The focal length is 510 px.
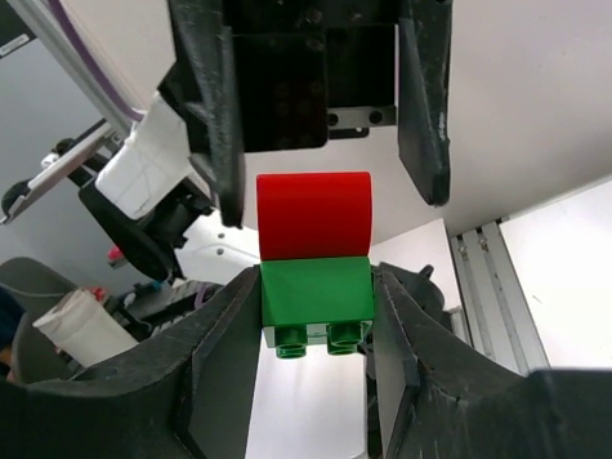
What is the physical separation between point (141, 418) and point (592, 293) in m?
0.55

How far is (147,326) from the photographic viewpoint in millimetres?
2612

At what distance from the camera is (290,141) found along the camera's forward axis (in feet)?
0.71

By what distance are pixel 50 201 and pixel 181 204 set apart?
233.1 centimetres

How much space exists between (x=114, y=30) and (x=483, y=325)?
0.57 m

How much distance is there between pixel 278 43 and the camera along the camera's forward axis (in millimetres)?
198

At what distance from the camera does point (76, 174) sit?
52.94 inches

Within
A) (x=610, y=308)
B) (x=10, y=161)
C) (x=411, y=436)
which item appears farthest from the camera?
(x=10, y=161)

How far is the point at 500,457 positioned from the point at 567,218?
2.115 ft

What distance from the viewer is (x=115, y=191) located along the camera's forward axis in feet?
1.56

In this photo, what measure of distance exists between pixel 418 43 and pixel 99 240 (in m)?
2.73

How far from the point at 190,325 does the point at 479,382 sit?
57 millimetres

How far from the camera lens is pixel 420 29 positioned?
174 mm

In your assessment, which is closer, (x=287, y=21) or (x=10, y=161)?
(x=287, y=21)

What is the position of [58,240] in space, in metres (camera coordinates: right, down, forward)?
(-1.272, 0.055, 2.677)

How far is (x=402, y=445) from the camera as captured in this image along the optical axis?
78 millimetres

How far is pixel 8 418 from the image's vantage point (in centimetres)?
4.2

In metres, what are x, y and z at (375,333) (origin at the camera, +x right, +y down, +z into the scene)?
(0.018, 0.027, 0.133)

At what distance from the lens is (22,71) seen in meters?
2.17

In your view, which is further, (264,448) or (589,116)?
(589,116)

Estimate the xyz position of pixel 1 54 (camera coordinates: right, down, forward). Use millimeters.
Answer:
(-470, -271, 798)

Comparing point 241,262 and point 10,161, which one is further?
point 10,161

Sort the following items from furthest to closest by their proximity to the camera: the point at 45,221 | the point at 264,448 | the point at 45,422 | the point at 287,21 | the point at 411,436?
the point at 45,221
the point at 264,448
the point at 287,21
the point at 411,436
the point at 45,422
